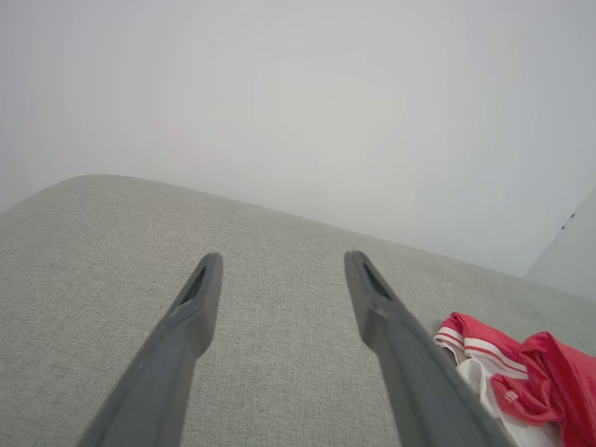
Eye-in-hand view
### For this image, determine the depth of pixel (316, 79).
a) 114 centimeters
b) 13 centimeters
c) 27 centimeters
d) 55 centimeters
d

### Distance from camera to pixel (244, 363): does it exceed 15 centimeters?
a) Yes
b) No
a

### Pixel (369, 295) nearer to the lens than pixel (348, 235)?
a) Yes
b) No
a

### Distance of pixel (369, 295) relative to pixel (253, 400)?
a) 28 centimeters
b) 18 centimeters
b

### Can you estimate how far pixel (348, 235) is from pixel (316, 79)?
a) 29 centimeters
b) 57 centimeters
a

